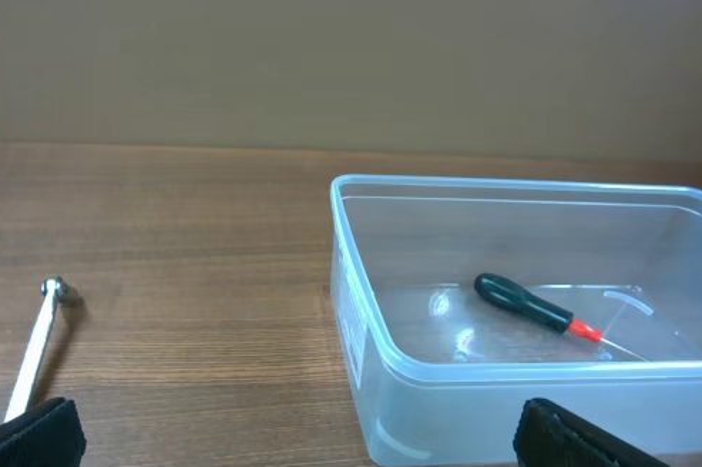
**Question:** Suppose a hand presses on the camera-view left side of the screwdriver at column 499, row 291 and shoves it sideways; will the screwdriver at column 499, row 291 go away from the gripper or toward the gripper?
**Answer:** away from the gripper

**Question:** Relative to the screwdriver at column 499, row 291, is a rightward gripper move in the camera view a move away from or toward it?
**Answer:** toward

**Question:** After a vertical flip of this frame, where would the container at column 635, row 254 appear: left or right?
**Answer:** right

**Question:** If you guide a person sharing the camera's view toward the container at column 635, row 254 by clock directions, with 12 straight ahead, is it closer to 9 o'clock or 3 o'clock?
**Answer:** 3 o'clock

